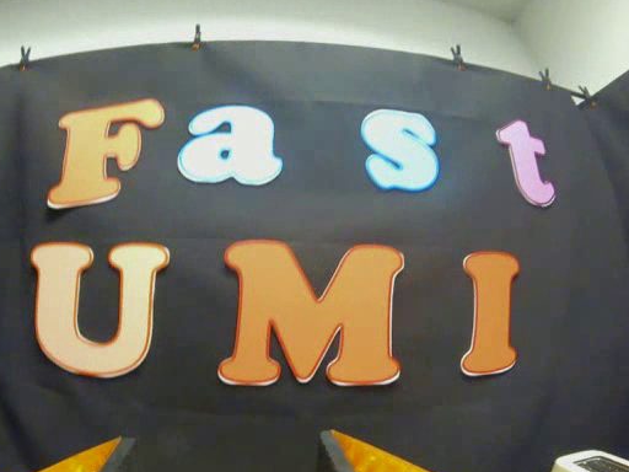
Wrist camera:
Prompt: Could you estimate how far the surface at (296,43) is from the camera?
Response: 111.4 centimetres.

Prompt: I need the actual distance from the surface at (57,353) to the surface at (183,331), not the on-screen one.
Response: 29.9 centimetres.

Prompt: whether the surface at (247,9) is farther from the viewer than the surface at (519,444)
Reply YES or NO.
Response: YES.

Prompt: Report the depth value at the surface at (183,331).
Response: 71.9 centimetres.

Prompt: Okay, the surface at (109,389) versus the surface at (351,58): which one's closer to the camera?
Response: The surface at (109,389).

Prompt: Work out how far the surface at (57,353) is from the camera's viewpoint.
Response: 67.0 centimetres.

